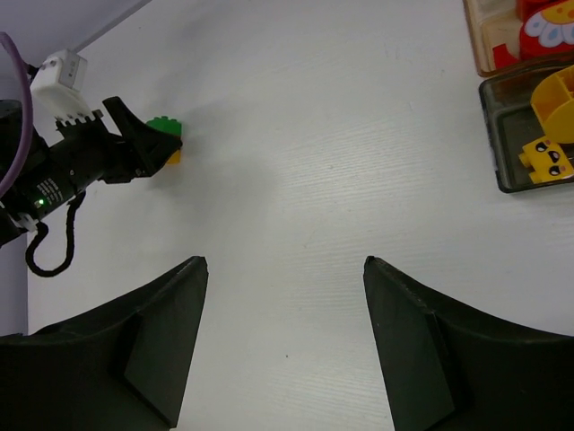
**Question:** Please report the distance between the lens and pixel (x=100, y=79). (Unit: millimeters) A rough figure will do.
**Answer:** 637 millimeters

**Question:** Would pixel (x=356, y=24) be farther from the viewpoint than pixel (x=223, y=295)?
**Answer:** no

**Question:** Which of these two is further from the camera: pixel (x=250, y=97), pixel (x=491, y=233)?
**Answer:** pixel (x=250, y=97)

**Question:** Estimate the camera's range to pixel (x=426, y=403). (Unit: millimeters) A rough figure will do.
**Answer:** 82 millimeters

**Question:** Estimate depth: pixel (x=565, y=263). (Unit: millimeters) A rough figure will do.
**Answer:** 263 millimeters

